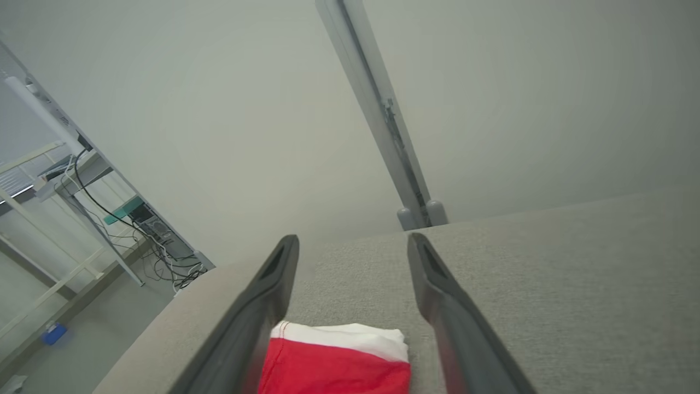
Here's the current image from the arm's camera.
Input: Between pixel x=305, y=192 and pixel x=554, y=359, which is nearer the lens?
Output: pixel x=554, y=359
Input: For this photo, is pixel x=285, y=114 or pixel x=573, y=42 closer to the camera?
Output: pixel x=573, y=42
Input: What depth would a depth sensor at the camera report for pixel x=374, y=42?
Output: 485 millimetres
